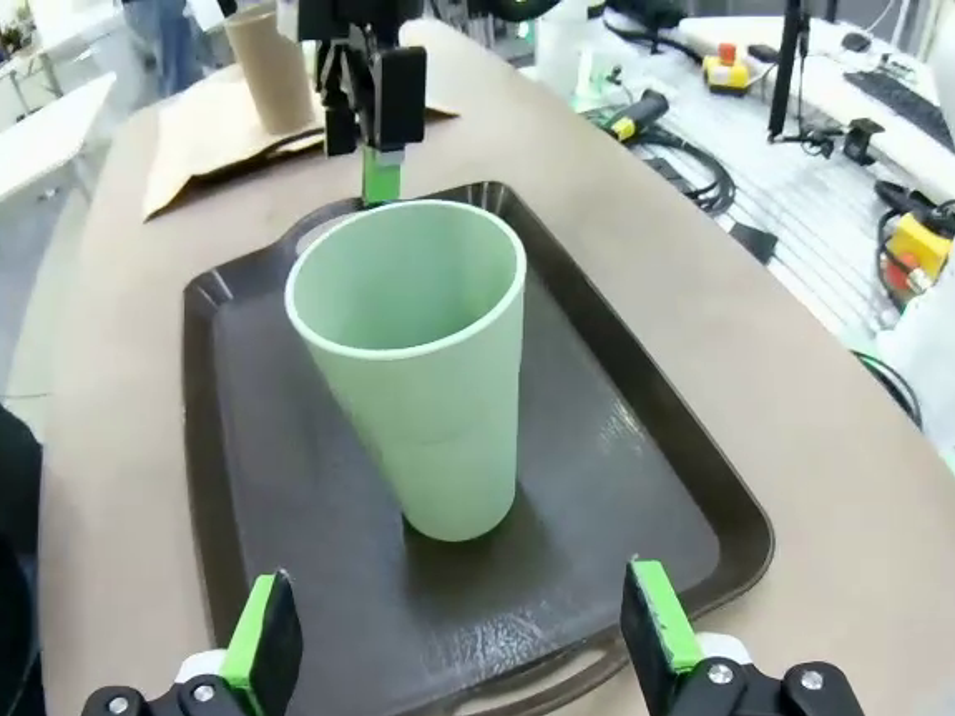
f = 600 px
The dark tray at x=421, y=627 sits 293 mm from the camera.
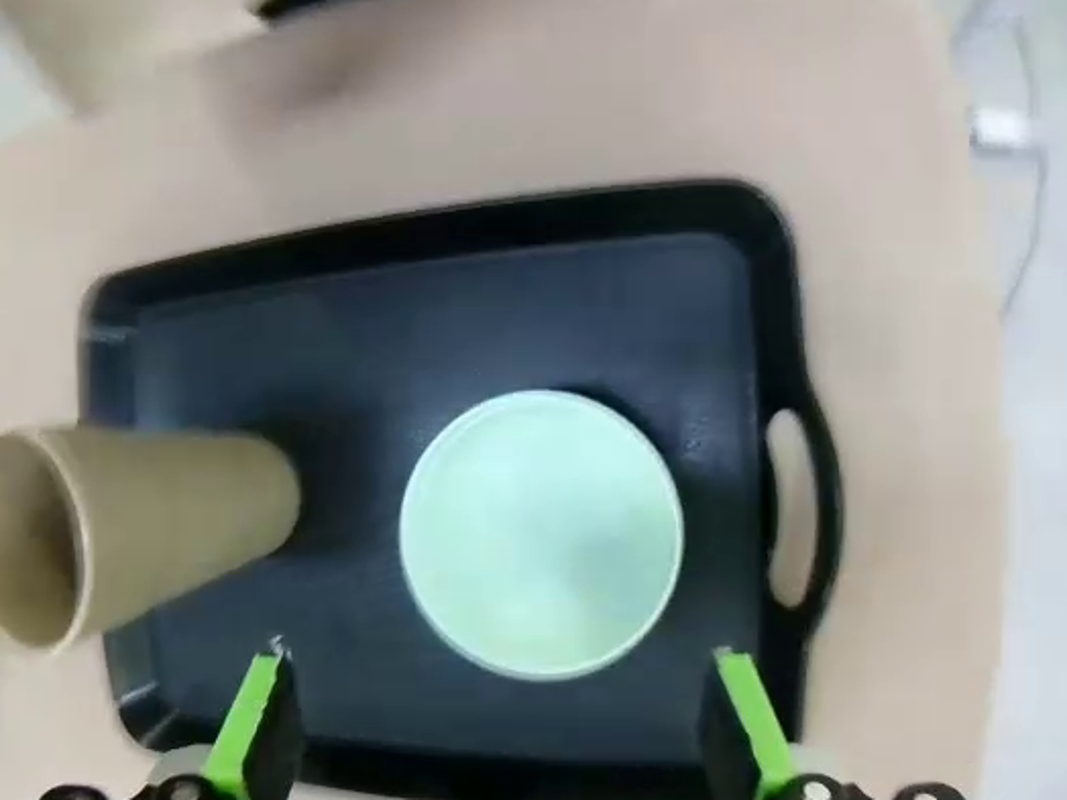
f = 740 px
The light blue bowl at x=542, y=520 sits 296 mm from the camera.
